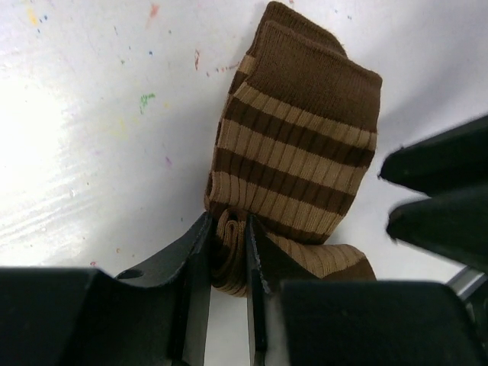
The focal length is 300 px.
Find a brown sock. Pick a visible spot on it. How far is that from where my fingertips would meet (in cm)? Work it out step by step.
Where the fingertips would meet: pixel (231, 220), depth ≈ 14.9 cm
Brown sock: pixel (295, 145), depth ≈ 14.8 cm
Forward = object depth - fingertip depth = 14.8 - 14.9 = -0.1 cm
Right of the fingertips ≈ 3.2 cm
Down from the fingertips ≈ -3.7 cm
Straight-line distance = √(forward² + right² + down²) = √((-0.1)² + 3.2² + (-3.7)²) = 4.9 cm
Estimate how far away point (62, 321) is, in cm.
3.0
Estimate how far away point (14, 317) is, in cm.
3.1
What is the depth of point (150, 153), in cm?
14.1
